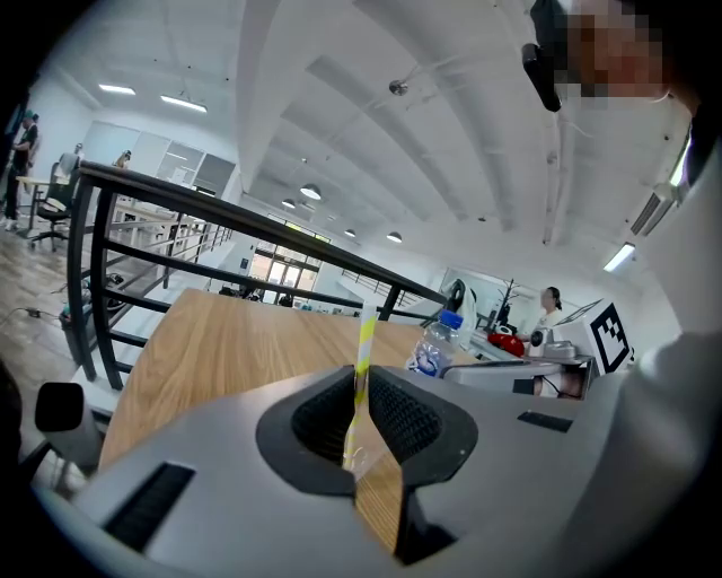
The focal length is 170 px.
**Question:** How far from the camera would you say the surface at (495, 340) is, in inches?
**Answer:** Roughly 64.1 inches.

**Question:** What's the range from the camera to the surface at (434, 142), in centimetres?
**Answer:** Roughly 273.7 centimetres.

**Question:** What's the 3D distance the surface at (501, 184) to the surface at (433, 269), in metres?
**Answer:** Roughly 3.981 metres.

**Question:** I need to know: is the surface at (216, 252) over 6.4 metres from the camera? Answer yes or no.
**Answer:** No.

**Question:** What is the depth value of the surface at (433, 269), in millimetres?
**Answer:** Roughly 6474 millimetres.

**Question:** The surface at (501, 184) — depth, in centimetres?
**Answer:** Roughly 283.3 centimetres.

